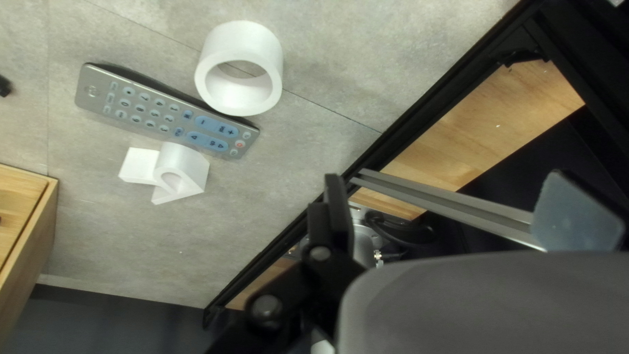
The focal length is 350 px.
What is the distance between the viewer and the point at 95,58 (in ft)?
0.965

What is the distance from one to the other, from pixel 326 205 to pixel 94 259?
0.587m

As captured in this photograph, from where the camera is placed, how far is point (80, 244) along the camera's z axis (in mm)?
544

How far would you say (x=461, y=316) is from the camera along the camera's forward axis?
0.237ft

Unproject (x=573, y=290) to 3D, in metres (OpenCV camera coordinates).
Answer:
(0.057, 0.023, 0.077)

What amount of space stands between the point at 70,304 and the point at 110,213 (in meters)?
0.442

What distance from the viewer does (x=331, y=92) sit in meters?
0.327

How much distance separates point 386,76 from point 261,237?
321mm

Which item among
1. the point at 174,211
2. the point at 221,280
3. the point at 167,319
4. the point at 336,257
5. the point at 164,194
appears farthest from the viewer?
the point at 167,319

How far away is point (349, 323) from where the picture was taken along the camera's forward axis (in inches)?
3.01

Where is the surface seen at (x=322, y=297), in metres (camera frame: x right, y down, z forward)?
(0.003, 0.035, 0.108)

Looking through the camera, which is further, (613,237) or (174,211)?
(174,211)

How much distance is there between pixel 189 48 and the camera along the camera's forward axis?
0.948ft

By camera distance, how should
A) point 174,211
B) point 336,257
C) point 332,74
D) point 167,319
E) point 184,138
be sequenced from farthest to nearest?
point 167,319, point 174,211, point 184,138, point 332,74, point 336,257

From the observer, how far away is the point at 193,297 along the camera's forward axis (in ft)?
2.406

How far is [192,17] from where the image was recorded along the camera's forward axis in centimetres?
26.9

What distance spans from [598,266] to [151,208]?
480mm

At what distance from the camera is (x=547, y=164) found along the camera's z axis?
1.196 feet

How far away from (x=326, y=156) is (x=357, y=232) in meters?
0.160

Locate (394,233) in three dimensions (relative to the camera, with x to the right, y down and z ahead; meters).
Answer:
(0.112, 0.068, 0.481)

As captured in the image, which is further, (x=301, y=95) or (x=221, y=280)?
(x=221, y=280)

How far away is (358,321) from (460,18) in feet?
0.902

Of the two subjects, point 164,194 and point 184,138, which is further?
point 164,194
